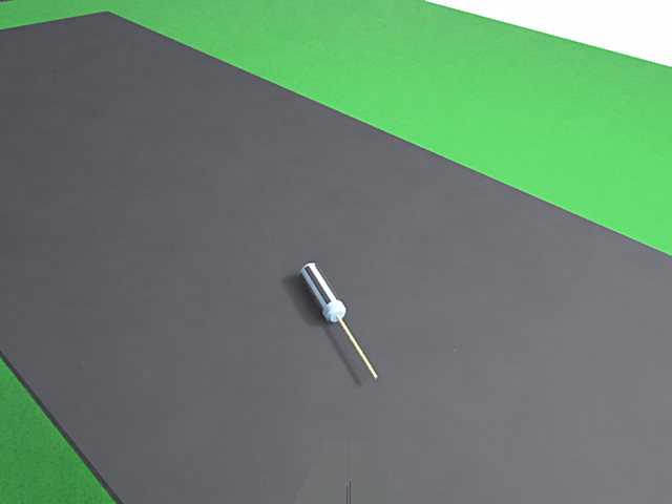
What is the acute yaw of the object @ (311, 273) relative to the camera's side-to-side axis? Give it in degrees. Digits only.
64
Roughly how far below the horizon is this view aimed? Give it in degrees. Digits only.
41
